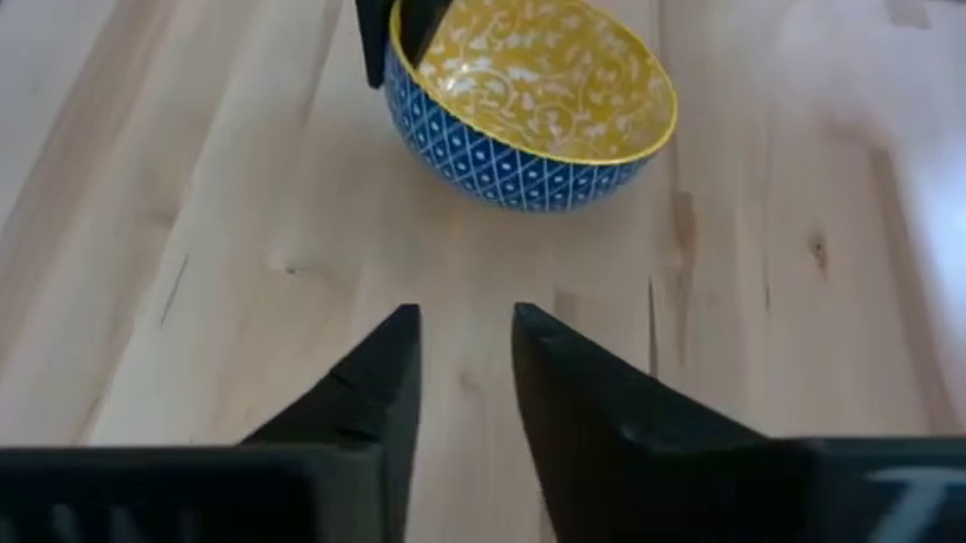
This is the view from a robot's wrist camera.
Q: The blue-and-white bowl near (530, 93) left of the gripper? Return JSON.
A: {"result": false}
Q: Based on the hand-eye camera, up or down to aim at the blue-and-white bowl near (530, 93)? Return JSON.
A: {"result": "up"}
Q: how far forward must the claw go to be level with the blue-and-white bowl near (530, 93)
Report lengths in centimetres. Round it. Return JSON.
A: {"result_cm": 17}
